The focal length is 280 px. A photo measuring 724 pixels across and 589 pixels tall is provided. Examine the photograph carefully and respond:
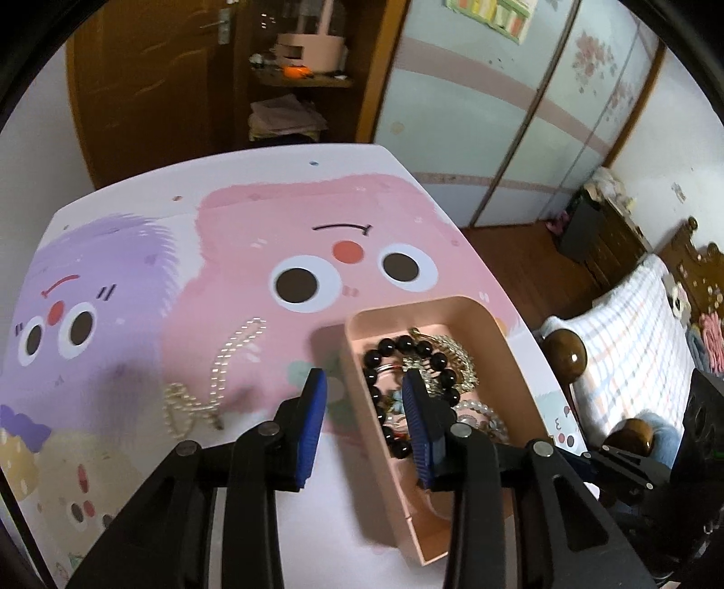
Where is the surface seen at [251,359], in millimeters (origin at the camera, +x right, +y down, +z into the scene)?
(-88, 41, 210)

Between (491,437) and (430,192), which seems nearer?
(491,437)

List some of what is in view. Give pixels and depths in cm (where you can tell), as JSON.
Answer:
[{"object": "bed", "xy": [634, 326]}, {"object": "table", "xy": [136, 281], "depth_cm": 22.4}, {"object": "pink box", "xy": [489, 331], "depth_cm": 22.4}, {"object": "black bead bracelet", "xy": [392, 348]}, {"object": "sliding wardrobe", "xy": [498, 113], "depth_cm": 84.9}, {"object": "pearl necklace", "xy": [217, 376]}]

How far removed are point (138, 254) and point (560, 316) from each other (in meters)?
1.766

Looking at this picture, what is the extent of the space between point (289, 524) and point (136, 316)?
225 mm

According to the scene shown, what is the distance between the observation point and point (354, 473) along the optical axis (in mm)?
177

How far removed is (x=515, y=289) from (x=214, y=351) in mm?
1477

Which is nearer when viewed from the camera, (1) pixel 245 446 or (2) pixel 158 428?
(1) pixel 245 446

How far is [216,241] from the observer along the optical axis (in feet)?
0.892

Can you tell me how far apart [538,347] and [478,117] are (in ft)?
3.366

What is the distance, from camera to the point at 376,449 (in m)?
0.163

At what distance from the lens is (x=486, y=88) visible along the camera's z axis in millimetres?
726

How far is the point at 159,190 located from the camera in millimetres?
306

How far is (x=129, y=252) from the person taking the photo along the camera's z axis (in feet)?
0.789

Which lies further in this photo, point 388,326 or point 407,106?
point 407,106

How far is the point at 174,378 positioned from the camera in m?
0.186

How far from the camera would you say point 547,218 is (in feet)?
5.865

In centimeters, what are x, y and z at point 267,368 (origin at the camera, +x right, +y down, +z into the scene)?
(-7.4, 4.8, 20.9)
